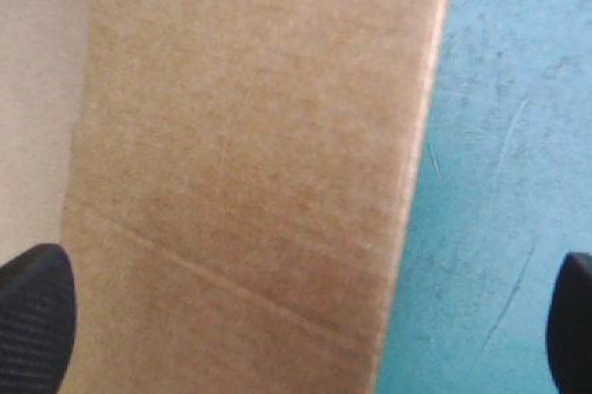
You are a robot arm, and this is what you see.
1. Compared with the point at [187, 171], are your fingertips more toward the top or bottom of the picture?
bottom
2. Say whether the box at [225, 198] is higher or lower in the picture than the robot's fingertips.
higher
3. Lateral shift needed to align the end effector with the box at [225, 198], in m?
0.019 left
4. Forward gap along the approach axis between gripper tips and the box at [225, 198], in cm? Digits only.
2.6
